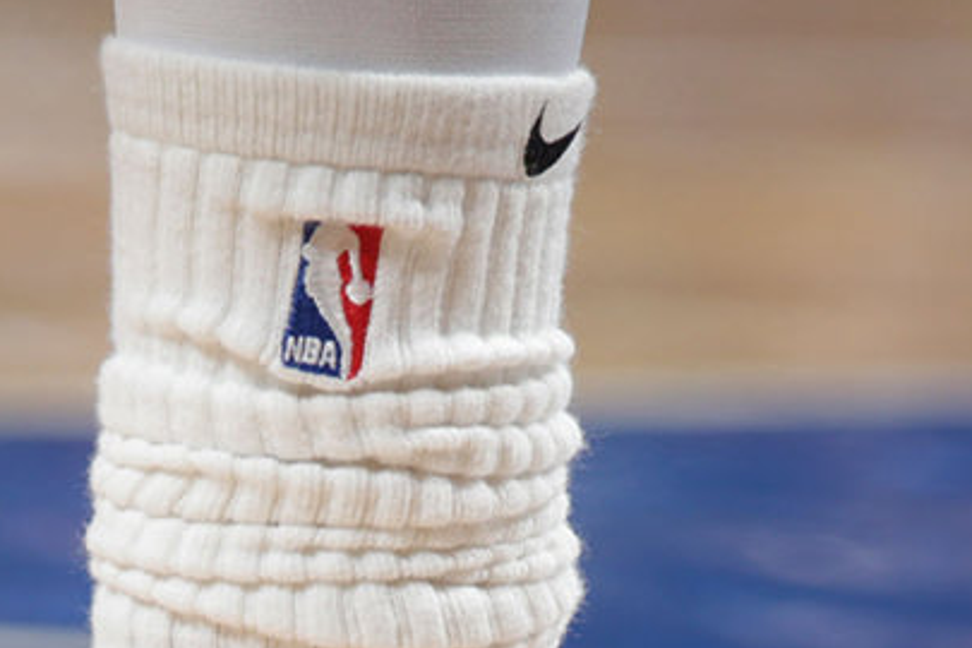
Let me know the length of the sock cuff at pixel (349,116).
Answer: 10 cm
